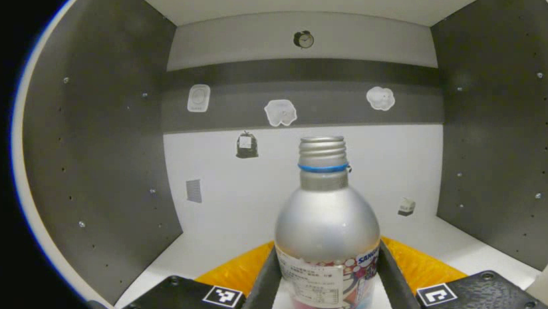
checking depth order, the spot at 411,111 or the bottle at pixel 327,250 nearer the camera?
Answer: bottle at pixel 327,250
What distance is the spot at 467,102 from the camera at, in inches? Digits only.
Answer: 8.2
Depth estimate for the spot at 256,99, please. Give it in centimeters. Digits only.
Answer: 30.6
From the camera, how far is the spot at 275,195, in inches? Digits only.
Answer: 12.6
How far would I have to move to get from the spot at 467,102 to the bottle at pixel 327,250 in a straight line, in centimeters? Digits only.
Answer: 31.5
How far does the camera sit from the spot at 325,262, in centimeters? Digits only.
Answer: 8.8
